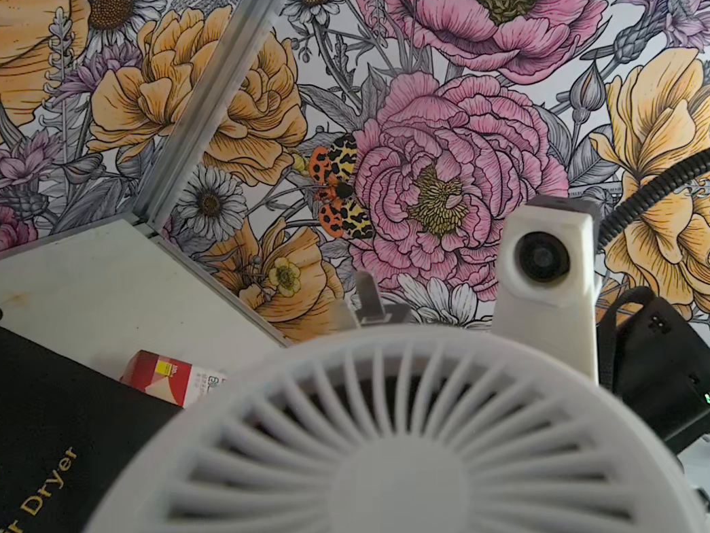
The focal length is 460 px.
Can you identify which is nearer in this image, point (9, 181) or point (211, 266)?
point (9, 181)

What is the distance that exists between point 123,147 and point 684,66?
77.4 centimetres

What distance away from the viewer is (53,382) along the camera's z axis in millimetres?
482

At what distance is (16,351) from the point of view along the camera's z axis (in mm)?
493

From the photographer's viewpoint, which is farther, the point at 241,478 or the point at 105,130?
the point at 105,130

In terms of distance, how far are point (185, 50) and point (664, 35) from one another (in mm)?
646

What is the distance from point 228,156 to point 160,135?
99 millimetres

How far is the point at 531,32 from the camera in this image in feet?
1.873

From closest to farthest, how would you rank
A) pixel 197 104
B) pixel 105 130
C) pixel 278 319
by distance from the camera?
pixel 105 130
pixel 197 104
pixel 278 319

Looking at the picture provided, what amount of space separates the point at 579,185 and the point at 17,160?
68.8 centimetres

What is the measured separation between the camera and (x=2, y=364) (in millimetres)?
482

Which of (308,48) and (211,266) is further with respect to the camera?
(211,266)

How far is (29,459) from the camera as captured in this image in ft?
1.444

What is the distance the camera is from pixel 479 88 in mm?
617

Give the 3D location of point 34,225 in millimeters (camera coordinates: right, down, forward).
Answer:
(-399, -55, 650)

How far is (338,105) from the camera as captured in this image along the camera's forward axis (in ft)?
2.257

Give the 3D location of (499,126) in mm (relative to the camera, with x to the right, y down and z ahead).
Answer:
(210, -192, 624)

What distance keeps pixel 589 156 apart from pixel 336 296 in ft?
1.471

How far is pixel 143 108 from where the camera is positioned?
2.153 feet

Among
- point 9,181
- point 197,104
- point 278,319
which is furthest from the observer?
point 278,319

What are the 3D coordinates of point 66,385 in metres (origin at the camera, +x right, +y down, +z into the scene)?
(-0.258, 0.098, 0.483)

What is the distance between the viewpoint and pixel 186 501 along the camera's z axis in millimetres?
73

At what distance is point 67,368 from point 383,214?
42.1cm
